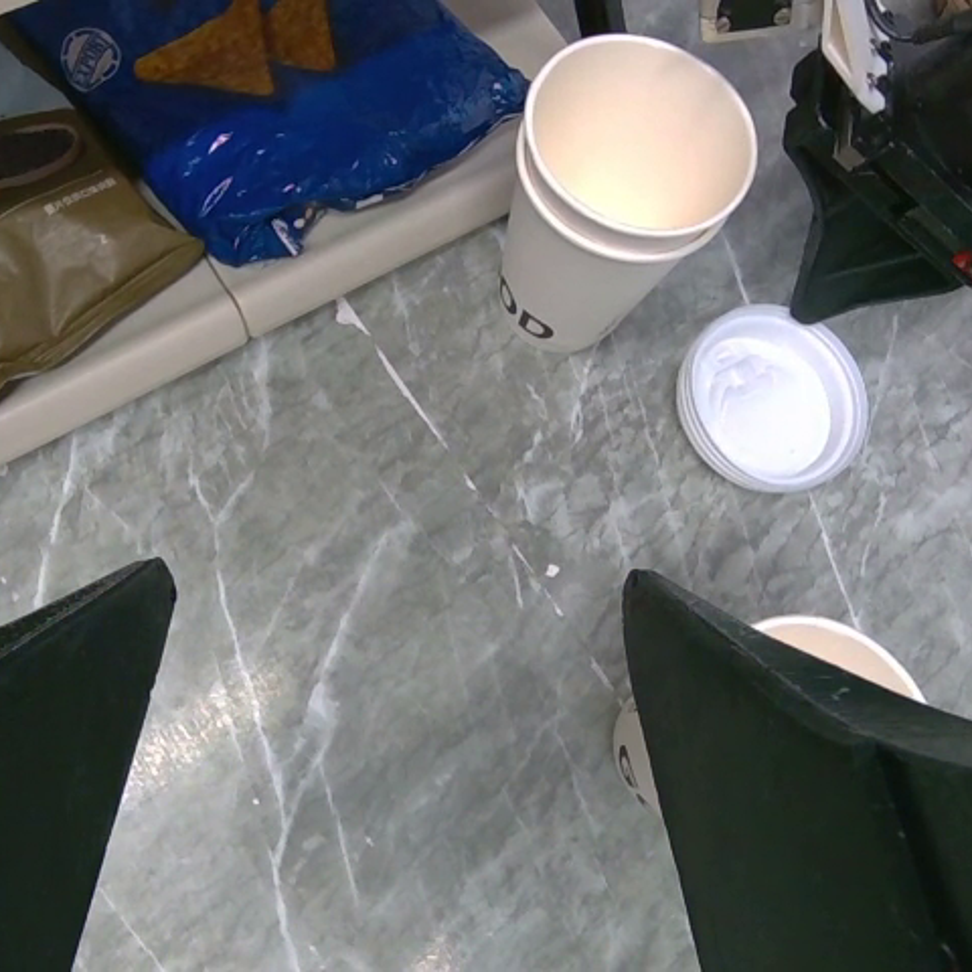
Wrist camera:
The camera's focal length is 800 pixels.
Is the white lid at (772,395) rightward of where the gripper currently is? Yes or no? yes
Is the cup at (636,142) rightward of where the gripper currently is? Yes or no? yes
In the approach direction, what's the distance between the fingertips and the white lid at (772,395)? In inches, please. approximately 8.1 inches
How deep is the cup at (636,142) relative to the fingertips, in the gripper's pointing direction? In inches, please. approximately 8.9 inches
